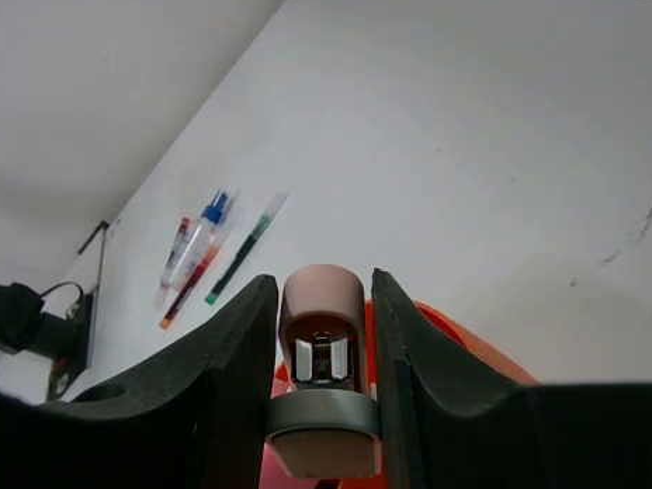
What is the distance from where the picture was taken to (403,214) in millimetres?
432

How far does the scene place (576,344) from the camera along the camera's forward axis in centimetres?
27.9

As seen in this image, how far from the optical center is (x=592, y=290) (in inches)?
11.24

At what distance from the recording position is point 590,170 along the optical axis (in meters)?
0.320

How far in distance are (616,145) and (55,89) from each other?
95.1cm

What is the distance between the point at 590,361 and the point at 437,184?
186 mm

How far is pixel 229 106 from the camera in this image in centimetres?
88.9

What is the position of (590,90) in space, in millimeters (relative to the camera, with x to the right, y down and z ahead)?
(171, -99, 346)

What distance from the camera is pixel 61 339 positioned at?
2.781ft

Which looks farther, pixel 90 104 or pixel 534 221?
pixel 90 104

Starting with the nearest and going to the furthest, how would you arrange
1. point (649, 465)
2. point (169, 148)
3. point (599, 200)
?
point (649, 465)
point (599, 200)
point (169, 148)

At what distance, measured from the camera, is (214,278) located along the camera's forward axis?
0.633 metres

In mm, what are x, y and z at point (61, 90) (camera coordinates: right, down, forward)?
(-469, -273, 979)

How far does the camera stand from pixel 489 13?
1.550 ft

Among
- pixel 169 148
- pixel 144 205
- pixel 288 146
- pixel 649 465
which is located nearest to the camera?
pixel 649 465

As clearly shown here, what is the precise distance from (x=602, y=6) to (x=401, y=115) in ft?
0.610

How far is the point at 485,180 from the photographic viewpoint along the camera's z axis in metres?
0.382

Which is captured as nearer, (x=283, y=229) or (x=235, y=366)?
(x=235, y=366)

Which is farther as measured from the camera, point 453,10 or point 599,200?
point 453,10

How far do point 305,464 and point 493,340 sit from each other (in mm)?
217

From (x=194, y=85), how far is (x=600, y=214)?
0.873 m

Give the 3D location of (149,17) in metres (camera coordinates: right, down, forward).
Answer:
(-0.307, -0.396, 0.953)

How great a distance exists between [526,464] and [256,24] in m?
1.061
